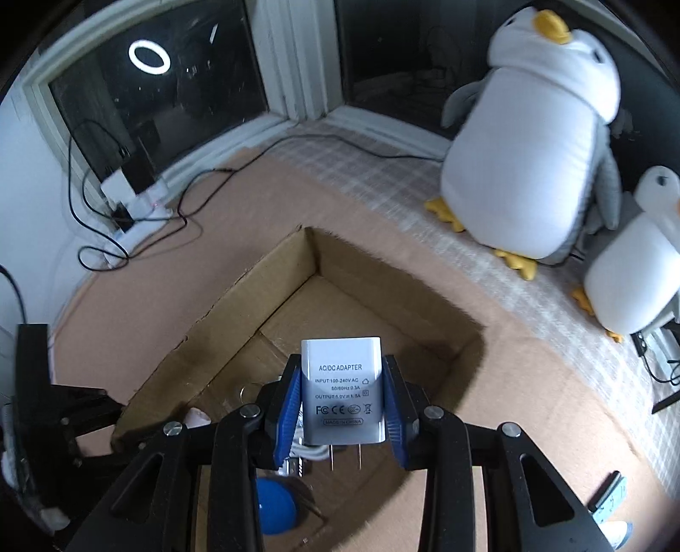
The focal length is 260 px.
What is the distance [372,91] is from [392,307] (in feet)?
1.402

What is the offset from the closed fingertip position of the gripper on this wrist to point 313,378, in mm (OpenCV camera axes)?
(-12, -2, -25)

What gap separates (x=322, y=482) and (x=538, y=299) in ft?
0.905

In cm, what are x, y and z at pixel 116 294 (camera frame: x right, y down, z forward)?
(-32.2, -0.2, 27.3)

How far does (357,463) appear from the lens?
16.7 cm

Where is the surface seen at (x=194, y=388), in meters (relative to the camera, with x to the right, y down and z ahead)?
(-0.129, 0.082, 0.195)

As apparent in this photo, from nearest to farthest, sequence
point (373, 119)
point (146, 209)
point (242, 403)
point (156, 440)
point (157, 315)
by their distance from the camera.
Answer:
1. point (156, 440)
2. point (242, 403)
3. point (157, 315)
4. point (146, 209)
5. point (373, 119)

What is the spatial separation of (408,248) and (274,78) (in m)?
0.428

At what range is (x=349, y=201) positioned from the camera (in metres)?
0.308

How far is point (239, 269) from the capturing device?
0.885 feet

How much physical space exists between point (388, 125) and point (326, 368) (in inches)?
17.26

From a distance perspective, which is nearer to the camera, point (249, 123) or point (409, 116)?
point (409, 116)

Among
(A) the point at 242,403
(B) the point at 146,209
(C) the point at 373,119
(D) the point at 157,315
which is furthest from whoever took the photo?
(C) the point at 373,119

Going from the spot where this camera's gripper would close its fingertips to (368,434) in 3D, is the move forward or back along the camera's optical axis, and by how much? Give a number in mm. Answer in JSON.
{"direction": "back", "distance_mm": 31}

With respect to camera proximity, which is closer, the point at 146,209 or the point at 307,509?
the point at 307,509

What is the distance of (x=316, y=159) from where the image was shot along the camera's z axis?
0.367 metres

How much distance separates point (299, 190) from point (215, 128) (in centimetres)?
27.1

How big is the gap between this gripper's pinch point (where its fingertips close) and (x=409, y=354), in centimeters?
9.4

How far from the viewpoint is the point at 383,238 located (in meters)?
0.276

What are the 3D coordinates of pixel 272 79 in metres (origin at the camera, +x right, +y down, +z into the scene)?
(-0.133, -0.417, 0.366)

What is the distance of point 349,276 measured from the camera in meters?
0.225

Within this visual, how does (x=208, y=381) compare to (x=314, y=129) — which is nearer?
(x=208, y=381)

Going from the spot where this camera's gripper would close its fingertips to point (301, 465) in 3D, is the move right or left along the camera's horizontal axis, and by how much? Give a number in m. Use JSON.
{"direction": "left", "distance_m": 0.030}

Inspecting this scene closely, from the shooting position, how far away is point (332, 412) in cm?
10.0

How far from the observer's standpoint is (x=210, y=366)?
0.199 metres

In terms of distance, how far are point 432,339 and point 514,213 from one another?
143 millimetres

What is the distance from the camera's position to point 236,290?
0.185 m
